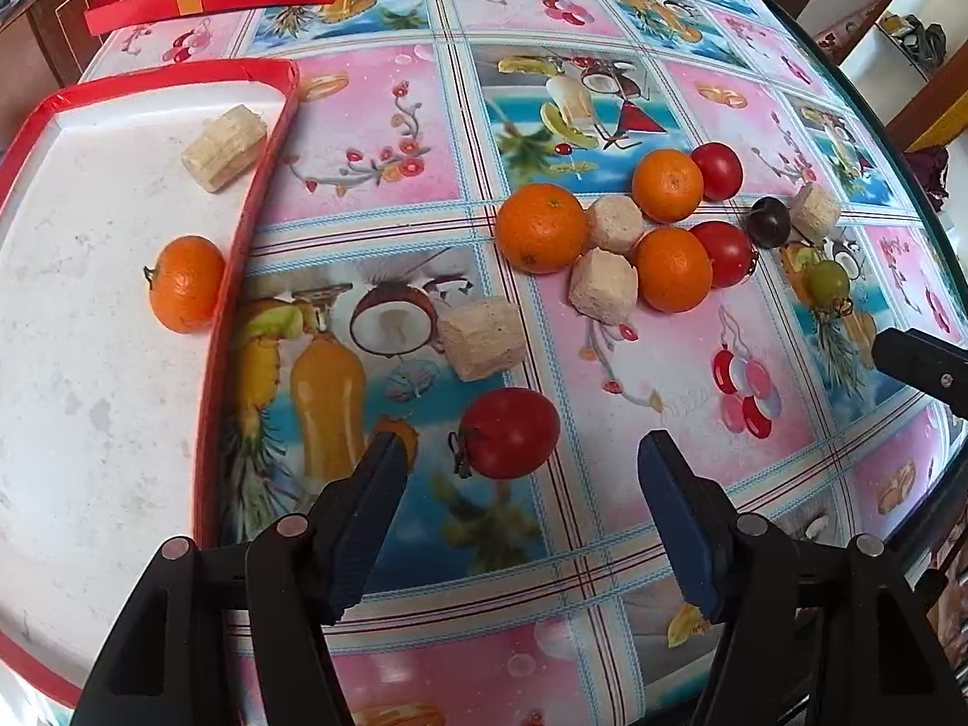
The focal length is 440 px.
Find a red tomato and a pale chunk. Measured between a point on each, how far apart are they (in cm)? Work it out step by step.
Red tomato: at (509, 432), depth ≈ 12.9 cm
Pale chunk: at (223, 146), depth ≈ 14.5 cm
Difference across the image ≈ 16.6 cm
Depth difference = 14.5 − 12.9 = 1.6 cm
Straight-line distance = √(difference across the image² + depth difference²) = √(16.6² + 1.6²) = 16.7 cm
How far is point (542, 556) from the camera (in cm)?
13.7
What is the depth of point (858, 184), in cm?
29.1
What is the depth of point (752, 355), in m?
0.19
